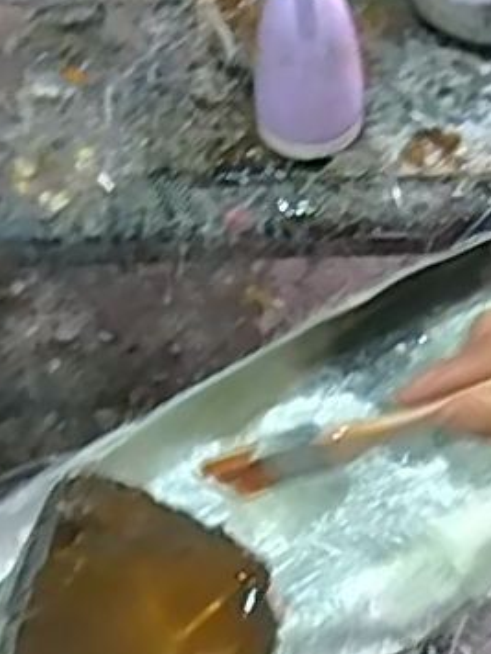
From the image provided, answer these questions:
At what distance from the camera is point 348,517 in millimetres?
578

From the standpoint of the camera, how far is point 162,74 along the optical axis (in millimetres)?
881

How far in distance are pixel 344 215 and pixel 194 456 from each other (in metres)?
0.31

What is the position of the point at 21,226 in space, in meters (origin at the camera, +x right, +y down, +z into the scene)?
(-0.176, -0.079, 0.825)

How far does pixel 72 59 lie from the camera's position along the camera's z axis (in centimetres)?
89.6

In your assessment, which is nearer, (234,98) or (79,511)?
(79,511)

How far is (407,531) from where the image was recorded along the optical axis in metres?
0.57

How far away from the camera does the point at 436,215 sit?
0.81m

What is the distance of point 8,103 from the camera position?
0.88m

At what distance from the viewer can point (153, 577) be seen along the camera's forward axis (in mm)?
521

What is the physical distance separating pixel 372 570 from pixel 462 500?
64 mm

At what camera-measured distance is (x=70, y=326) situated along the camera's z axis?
5.136 ft

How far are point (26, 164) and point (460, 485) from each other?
1.522 ft

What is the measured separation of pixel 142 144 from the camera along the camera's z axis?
0.85 meters

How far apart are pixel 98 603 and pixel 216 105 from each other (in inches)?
18.48

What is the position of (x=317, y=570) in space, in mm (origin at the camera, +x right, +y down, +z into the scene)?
(40, 136, 573)

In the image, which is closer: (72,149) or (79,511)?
(79,511)

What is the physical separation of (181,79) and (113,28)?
8.7 cm

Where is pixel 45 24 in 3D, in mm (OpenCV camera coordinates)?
(-173, -262, 908)

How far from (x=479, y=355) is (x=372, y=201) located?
425 millimetres

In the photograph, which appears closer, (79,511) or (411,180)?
(79,511)
